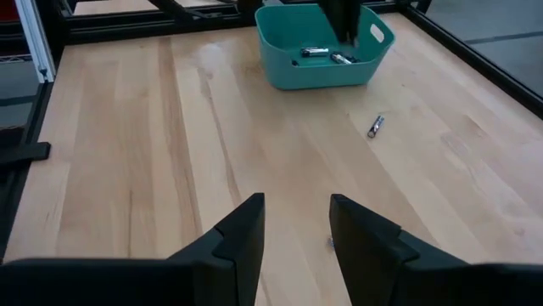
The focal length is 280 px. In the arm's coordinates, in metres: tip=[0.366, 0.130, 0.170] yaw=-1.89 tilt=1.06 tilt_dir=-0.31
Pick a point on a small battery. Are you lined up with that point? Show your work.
Small battery: pixel (379, 120)
Spot straight below the gripper: (289, 303)
Error right in the picture ~ 0.141 m
Error up in the picture ~ 0.243 m
Picture right, in the arm's axes = (cos(yaw), sin(yaw)) = (cos(-1.89), sin(-1.89)) = (-0.314, -0.949)
Picture up, in the arm's axes = (-sin(yaw), cos(yaw)) = (0.949, -0.314)
Move = error right * picture right + error up * picture up = 0.141 * (-0.314, -0.949) + 0.243 * (0.949, -0.314) = (0.186, -0.210) m
New position = tip + move = (0.366, 0.130) + (0.186, -0.210) = (0.552, -0.080) m
Distance to move = sqrt(0.186**2 + (-0.210)**2) = 0.281 m
Lined up (within 0.02 m)? 0.281 >= 0.02, so no
